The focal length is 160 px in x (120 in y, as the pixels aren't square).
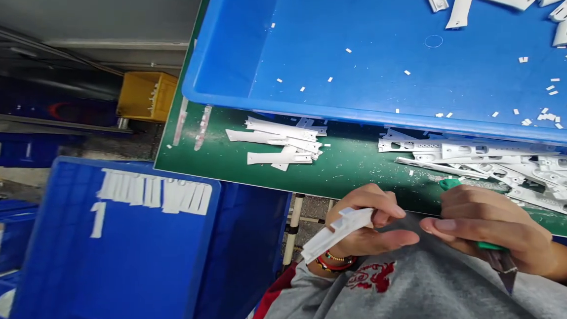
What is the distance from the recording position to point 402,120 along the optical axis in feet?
0.389

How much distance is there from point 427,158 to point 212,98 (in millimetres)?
274

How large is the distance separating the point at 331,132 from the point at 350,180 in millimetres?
99

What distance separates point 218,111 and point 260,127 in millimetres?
114

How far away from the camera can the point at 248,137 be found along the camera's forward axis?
283 millimetres

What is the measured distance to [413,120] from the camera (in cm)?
11.3

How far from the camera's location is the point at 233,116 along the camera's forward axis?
323mm

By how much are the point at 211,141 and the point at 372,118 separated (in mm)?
281

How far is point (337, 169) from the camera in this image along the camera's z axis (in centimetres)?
22.6

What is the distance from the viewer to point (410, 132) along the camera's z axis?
17.2cm

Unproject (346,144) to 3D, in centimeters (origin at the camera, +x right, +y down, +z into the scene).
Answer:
(8.6, -2.8, 21.9)

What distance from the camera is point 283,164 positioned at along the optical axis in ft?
0.873

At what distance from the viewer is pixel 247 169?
305 mm

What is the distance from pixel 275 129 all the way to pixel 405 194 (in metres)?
0.219

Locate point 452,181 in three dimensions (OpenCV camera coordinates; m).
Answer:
(0.183, 0.036, 0.127)

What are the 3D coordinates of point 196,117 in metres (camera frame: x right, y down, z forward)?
(-0.136, -0.097, 0.358)

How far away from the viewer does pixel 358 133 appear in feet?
0.688

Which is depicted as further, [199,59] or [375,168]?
[199,59]

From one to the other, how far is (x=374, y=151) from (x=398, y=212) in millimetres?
133
